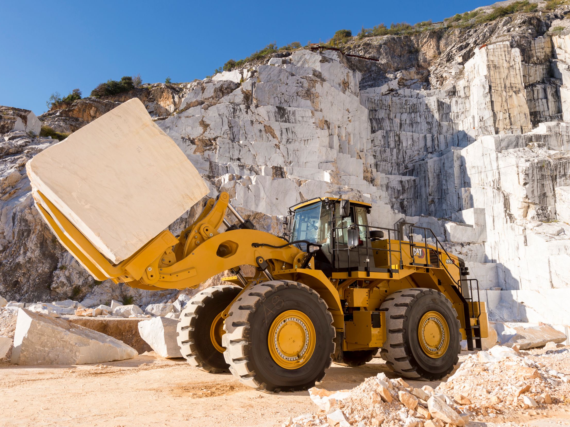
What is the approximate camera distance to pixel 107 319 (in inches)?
456

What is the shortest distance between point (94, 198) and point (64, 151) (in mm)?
642

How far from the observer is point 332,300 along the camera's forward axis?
21.6 ft

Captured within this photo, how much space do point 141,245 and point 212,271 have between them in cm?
116

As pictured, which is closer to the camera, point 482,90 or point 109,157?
point 109,157

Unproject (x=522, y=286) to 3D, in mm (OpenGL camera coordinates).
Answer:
(15435, -4749, -26401)

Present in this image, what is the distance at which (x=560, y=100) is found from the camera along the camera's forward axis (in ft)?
134

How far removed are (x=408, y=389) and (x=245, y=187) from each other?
22.4 meters

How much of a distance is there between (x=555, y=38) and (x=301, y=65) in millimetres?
27862

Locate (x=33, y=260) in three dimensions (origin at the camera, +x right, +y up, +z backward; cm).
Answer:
(-1308, -244, -2109)

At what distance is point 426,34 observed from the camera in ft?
177

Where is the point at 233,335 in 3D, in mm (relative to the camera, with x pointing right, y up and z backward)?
(-664, -1575, -5226)

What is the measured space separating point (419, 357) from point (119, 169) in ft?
18.9

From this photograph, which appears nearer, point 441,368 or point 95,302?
point 441,368

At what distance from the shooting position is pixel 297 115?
3388 cm

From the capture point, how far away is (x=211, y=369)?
684 centimetres

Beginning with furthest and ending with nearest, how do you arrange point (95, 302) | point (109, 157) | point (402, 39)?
point (402, 39), point (95, 302), point (109, 157)

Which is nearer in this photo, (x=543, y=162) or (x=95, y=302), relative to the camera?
(x=95, y=302)

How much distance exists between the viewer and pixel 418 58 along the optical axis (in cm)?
5353

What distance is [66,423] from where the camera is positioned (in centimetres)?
405

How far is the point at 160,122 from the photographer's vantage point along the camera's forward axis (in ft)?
109

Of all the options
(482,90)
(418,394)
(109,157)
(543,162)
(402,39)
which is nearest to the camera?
(418,394)

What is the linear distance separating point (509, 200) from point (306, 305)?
1199 inches
